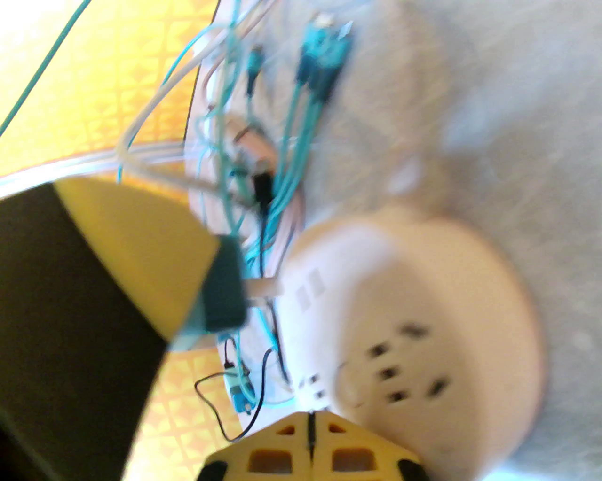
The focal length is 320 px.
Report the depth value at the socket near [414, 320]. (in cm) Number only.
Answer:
6.1
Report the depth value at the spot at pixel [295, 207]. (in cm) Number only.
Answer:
16.1
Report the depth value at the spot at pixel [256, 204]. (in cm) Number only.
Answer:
16.5
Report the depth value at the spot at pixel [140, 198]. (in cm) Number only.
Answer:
5.7
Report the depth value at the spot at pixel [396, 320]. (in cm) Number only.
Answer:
6.5
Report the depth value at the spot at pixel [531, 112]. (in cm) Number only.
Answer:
5.0
